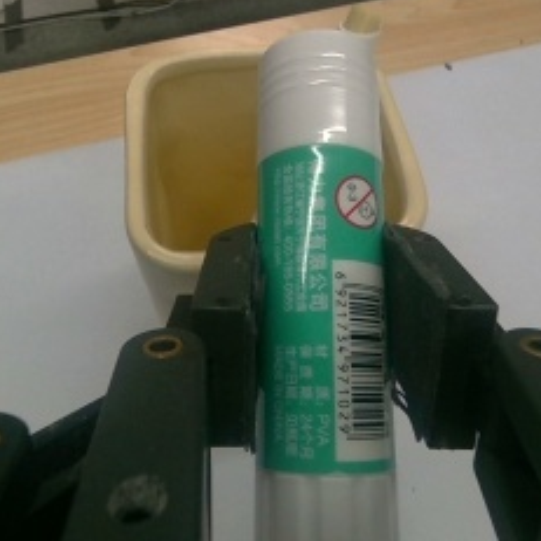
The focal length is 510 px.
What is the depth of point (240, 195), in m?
0.226
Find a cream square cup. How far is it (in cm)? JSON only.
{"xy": [193, 90], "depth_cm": 17.4}
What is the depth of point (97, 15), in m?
1.411
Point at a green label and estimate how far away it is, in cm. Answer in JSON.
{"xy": [324, 375], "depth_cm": 8.8}
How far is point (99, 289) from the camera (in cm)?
24.6
